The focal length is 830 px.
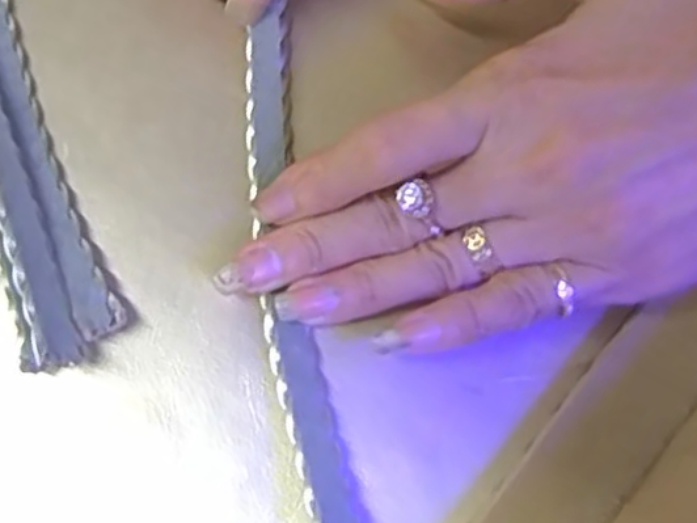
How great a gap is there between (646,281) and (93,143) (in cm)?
15.3

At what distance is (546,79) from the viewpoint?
8.03 inches

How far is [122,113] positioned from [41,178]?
3.1 centimetres

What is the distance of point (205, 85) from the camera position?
24.3cm

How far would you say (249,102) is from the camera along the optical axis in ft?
0.786

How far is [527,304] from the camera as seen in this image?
0.211m

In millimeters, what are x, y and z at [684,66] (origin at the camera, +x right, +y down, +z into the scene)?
(75, -44, 197)

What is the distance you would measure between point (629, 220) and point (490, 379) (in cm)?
5.5

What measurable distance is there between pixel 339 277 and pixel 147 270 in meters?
0.054

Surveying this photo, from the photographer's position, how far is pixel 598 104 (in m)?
0.199

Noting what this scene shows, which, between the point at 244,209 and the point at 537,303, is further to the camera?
the point at 244,209

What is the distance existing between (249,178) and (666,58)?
0.109 meters

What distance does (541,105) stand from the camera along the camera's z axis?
7.94 inches

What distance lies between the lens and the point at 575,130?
0.198 m

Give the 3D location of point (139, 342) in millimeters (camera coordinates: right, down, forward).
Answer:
(-57, 22, 220)

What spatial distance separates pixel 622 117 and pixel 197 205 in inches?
4.43

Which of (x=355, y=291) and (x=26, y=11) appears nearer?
(x=355, y=291)

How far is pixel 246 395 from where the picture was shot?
0.219 meters

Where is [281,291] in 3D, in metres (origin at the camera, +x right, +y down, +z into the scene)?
(-0.018, 0.008, 0.221)

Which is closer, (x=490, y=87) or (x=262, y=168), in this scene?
(x=490, y=87)

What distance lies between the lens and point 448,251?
217mm
